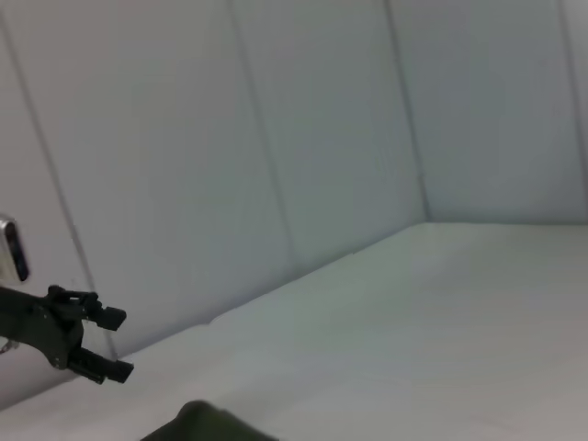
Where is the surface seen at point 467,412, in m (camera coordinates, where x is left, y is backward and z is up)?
(-0.159, -0.530, -0.180)

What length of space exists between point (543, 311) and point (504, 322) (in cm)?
5.1

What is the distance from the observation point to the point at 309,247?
1118mm

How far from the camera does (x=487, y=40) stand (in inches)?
40.50

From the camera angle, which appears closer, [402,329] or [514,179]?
[402,329]

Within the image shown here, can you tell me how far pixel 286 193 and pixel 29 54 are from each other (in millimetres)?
488

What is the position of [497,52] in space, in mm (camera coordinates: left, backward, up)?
(-360, -1020, 308)

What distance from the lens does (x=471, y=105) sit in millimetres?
1102

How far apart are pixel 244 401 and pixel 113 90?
0.527 m

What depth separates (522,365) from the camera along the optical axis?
59.3 centimetres

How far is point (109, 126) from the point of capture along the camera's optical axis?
87.9 centimetres

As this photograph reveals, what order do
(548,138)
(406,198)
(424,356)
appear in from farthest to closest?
(406,198) > (548,138) > (424,356)

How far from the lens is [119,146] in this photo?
0.891m

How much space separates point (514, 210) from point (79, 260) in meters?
0.805

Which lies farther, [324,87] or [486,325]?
[324,87]

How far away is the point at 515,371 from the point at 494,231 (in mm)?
555

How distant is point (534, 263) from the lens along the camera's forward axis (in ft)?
2.884

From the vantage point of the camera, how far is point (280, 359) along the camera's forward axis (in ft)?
2.439

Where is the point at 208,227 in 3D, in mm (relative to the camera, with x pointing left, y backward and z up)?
(162, -987, -9)

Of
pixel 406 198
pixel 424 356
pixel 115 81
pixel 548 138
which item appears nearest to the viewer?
pixel 424 356

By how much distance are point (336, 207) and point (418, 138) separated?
257 millimetres

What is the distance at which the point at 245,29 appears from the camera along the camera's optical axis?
100.6 centimetres
